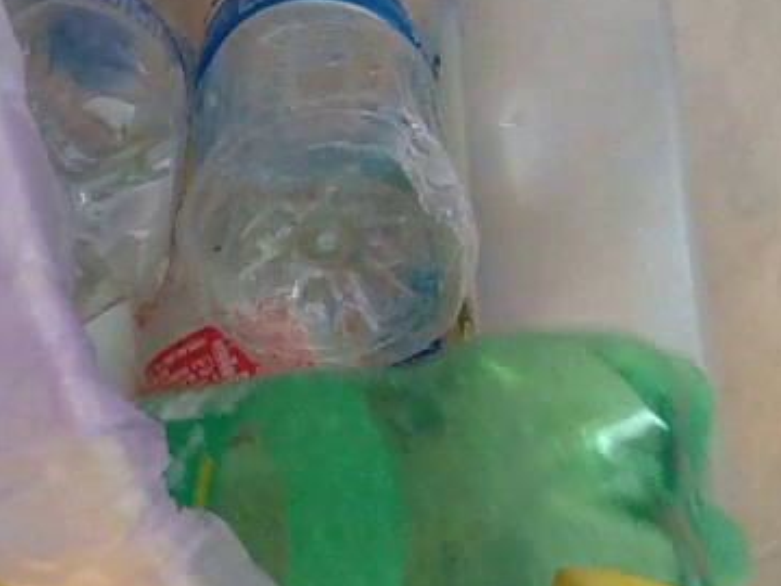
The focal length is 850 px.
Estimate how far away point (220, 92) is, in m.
0.20
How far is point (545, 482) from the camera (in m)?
0.11
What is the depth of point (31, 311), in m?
0.07
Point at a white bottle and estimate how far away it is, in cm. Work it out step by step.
Location: (549, 5)
Edges: (445, 115), (678, 93)
Apparent size = √((678 − 445)² + (115 − 93)²) = 234 px
Actual size ≈ 5.8 cm
Depth = focal length × actual size / apparent size = 850 × 5.8 / 234 = 21.1 cm
